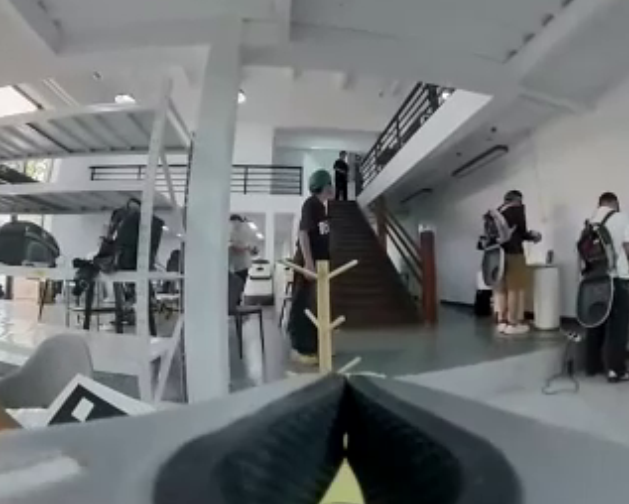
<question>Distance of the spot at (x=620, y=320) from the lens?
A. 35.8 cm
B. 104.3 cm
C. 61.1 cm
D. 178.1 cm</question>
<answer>D</answer>
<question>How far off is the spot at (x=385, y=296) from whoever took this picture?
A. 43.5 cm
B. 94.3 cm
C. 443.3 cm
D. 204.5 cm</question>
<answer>C</answer>
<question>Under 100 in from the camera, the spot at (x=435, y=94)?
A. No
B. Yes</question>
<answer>A</answer>
